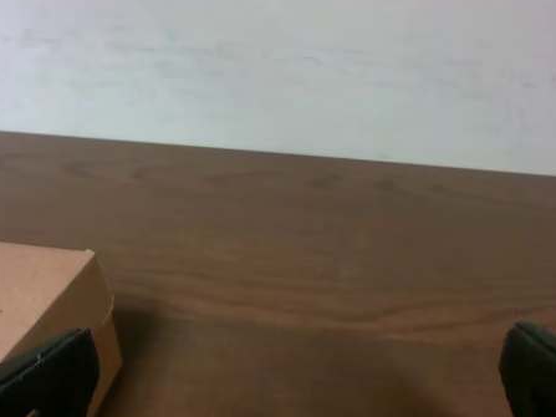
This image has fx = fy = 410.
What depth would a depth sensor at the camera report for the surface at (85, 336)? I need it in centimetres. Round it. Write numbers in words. Nine centimetres
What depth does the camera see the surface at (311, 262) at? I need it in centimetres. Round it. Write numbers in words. Thirty-nine centimetres
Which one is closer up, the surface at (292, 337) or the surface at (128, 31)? The surface at (292, 337)
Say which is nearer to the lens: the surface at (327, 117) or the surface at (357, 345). The surface at (357, 345)
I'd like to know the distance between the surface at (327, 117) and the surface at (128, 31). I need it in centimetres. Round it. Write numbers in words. Twenty-nine centimetres
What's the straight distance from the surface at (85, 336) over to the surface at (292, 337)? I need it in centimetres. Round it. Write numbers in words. Twenty-four centimetres
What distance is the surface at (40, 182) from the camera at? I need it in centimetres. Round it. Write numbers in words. Fifty centimetres
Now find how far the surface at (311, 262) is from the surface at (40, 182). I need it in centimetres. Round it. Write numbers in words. Thirty-five centimetres
